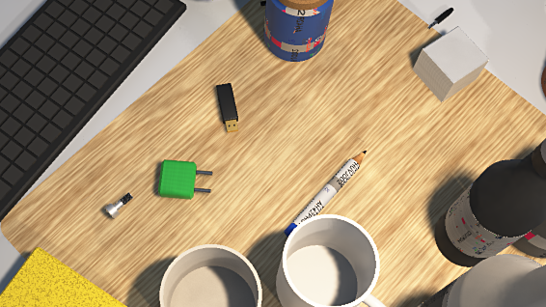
| range to the mug near [213, 303] | 27.5 in |
| point [310, 180] camera range | 29.7 in |
| lens-to-point [487, 264] distance | 20.9 in |
